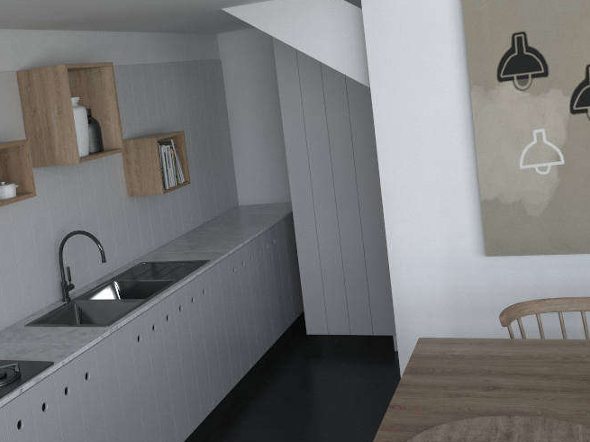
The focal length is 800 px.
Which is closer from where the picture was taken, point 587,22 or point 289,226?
point 587,22

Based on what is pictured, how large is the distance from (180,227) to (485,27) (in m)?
2.60

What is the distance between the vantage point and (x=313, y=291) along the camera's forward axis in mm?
5521

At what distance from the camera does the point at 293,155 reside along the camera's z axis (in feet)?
17.6

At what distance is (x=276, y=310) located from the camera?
5.54 m

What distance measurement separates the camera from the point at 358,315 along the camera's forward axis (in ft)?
17.9

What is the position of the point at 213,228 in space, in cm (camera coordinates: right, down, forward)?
(-58, 5, 561)

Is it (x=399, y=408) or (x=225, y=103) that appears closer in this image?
(x=399, y=408)

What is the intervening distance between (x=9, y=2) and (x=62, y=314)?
5.49 ft

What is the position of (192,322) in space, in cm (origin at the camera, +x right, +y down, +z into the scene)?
(-55, 54, 425)

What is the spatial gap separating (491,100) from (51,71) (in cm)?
206

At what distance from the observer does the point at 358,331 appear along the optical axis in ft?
18.0

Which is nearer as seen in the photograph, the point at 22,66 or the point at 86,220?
the point at 22,66

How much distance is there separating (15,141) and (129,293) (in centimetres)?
126

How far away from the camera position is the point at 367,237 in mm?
5330

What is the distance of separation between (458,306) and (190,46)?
2886 millimetres

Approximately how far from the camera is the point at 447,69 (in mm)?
3788

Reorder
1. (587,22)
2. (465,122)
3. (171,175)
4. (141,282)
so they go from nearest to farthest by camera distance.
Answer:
1. (587,22)
2. (465,122)
3. (141,282)
4. (171,175)

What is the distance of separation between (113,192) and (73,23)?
1091 mm

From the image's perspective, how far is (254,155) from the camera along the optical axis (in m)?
6.37

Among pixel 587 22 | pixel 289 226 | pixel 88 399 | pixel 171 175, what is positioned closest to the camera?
pixel 88 399

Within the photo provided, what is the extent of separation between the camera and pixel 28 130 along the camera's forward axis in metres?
3.81

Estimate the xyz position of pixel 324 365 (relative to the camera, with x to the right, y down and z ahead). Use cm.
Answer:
(19, 93, 531)
